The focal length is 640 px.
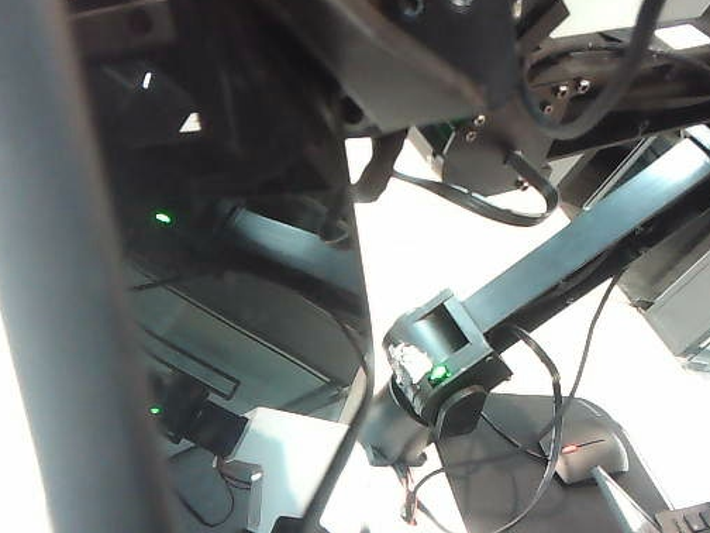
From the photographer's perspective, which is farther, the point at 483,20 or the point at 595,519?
the point at 595,519

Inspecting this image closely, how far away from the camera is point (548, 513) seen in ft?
1.815

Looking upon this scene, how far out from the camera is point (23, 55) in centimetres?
5.5

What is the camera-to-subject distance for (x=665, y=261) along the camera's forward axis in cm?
289.7

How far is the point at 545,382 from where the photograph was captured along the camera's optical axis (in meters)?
0.707

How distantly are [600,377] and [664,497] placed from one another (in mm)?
169

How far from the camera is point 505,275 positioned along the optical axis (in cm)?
45.0

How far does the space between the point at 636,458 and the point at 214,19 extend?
2.330 feet

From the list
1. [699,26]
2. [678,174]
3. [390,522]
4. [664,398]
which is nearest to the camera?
[699,26]

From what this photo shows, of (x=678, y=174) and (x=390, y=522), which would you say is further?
(x=390, y=522)

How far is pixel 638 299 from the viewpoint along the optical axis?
9.879 feet

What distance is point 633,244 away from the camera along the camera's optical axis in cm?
42.9

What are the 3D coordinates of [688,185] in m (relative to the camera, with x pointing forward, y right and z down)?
(0.391, 0.206, -0.050)

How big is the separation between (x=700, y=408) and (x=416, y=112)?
74.6 centimetres

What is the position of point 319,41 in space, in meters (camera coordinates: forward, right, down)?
(0.107, -0.006, -0.037)

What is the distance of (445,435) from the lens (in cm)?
45.6

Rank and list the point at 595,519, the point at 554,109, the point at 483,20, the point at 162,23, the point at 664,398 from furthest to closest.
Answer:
1. the point at 664,398
2. the point at 595,519
3. the point at 554,109
4. the point at 483,20
5. the point at 162,23

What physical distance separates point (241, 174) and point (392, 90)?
33mm

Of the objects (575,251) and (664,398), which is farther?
(664,398)

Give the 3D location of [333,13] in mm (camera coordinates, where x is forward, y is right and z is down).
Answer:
(102, -3, -39)

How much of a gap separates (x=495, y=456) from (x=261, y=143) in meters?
0.527

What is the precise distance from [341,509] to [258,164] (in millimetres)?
398

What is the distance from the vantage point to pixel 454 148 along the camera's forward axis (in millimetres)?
262
